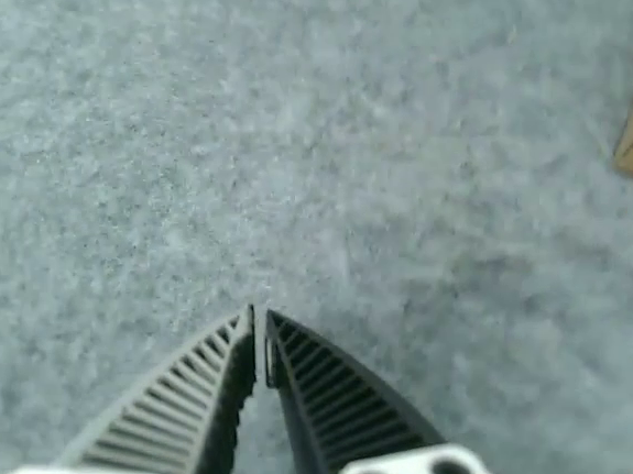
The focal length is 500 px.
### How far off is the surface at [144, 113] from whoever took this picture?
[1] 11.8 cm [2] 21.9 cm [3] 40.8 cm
2

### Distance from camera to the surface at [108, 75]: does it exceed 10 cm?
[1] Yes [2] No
1

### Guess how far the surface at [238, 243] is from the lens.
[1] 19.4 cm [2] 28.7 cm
1

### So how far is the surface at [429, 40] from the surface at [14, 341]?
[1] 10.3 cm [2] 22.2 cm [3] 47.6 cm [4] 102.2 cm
2

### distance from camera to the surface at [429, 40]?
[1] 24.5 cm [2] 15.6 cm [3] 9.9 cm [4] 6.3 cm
1

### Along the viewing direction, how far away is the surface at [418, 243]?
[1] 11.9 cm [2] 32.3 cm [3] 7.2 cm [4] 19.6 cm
4

